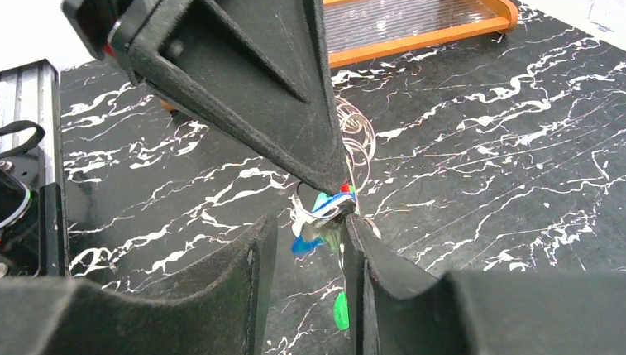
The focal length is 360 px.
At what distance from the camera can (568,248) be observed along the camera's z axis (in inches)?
11.51

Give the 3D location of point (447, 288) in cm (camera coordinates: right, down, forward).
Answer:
(1.5, 1.2, 3.8)

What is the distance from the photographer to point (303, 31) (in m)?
0.120

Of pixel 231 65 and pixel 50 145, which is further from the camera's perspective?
pixel 50 145

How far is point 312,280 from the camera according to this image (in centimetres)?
29.9

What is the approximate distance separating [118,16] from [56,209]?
362mm

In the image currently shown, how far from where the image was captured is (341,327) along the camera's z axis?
267 mm

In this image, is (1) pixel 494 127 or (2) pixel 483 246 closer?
(2) pixel 483 246

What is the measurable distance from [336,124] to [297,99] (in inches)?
0.68

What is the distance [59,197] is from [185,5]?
0.382 m

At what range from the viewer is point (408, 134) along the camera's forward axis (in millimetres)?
398

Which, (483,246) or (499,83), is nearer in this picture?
(483,246)

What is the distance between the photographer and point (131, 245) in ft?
1.119

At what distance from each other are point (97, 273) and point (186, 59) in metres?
0.296

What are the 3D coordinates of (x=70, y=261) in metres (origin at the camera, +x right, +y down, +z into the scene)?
(-0.224, 0.077, 0.337)

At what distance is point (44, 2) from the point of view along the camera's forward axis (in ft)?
1.703

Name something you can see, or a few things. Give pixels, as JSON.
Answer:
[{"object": "small silver blue-headed key", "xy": [307, 244]}]

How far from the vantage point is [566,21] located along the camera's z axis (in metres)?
0.517
